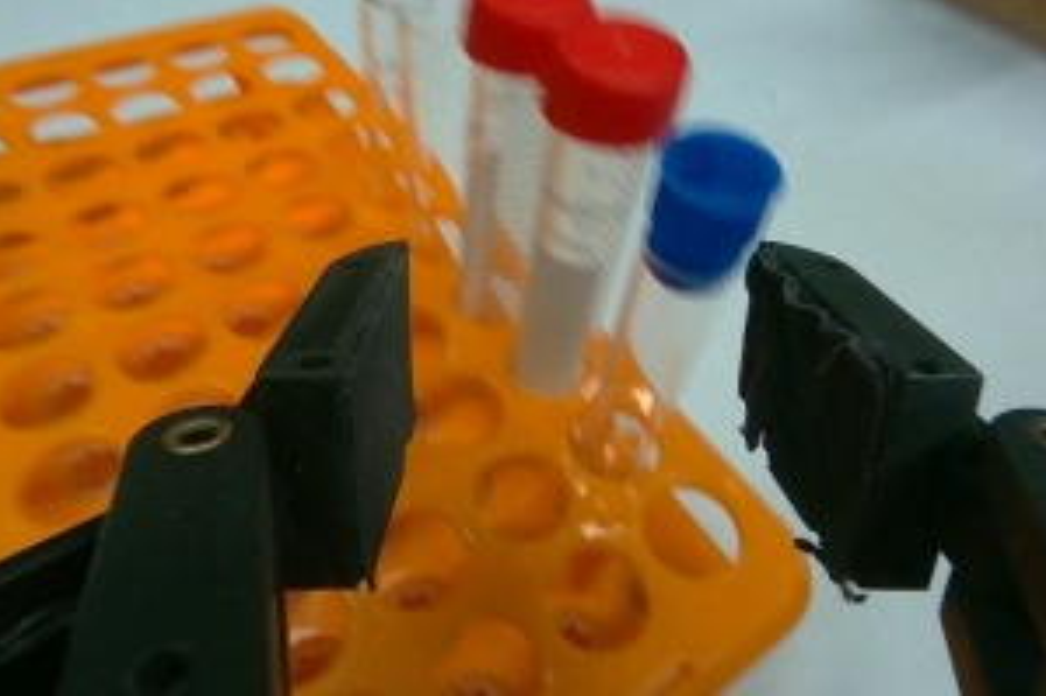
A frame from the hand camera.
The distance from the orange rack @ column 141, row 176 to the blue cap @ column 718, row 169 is 16 centimeters.
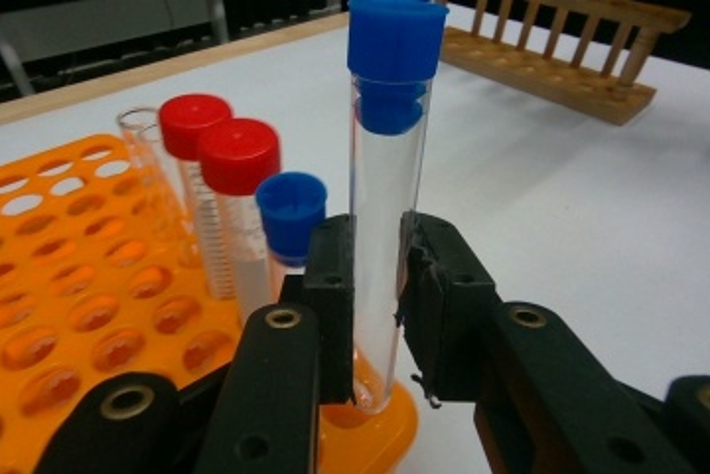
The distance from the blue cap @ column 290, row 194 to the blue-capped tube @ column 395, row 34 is 5 centimeters.
